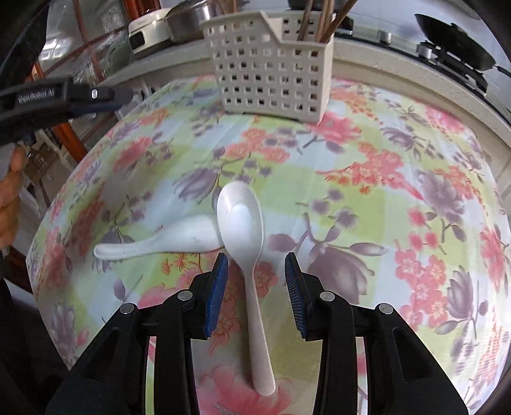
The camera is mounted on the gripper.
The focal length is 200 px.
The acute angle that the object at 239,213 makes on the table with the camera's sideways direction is 87°.
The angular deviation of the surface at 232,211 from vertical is 66°.
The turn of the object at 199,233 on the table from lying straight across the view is 6°.
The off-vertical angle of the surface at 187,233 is 70°.
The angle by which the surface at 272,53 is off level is 88°.
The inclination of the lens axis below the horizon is 55°.
